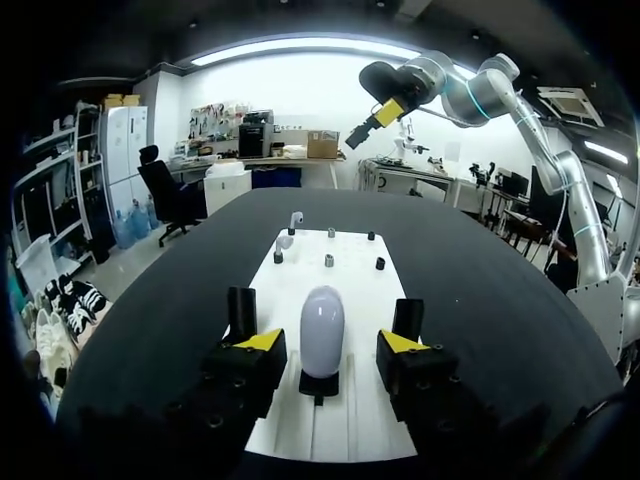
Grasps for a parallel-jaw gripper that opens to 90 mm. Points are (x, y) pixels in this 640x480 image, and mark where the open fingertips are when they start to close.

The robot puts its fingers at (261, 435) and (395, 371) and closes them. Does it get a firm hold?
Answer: No

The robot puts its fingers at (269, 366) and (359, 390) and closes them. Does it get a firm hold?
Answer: No

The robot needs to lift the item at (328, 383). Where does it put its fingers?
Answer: [[281, 346], [360, 351]]

